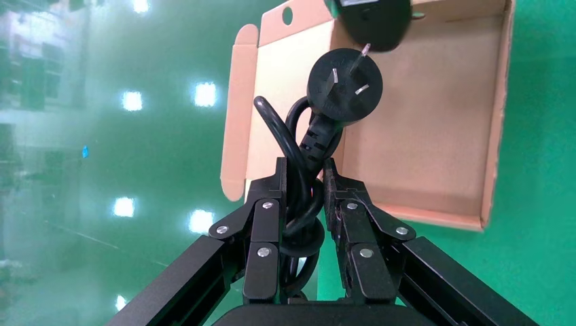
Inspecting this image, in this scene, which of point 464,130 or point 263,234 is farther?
point 464,130

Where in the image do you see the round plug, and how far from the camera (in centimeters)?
[344, 85], 16.2 centimeters

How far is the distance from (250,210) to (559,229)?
13.00 inches

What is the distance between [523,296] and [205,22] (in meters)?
0.58

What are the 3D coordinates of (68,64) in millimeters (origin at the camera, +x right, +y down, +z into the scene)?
(-549, -256, 731)

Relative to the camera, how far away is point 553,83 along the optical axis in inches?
11.35

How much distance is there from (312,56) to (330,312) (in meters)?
0.35

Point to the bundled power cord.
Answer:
(301, 145)

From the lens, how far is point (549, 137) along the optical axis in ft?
0.95

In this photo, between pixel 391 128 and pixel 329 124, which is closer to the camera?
pixel 329 124

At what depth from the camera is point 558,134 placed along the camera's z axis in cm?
28.7

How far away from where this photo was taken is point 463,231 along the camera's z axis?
1.076 ft

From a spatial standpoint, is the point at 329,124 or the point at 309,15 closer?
the point at 329,124

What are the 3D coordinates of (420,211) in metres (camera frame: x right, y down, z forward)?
(0.152, 0.052, 0.339)

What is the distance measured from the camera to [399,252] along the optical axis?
4.22 inches

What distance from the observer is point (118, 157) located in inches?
25.16

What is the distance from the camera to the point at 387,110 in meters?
0.36

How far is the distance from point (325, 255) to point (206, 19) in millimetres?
435

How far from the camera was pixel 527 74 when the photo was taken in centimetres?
29.8
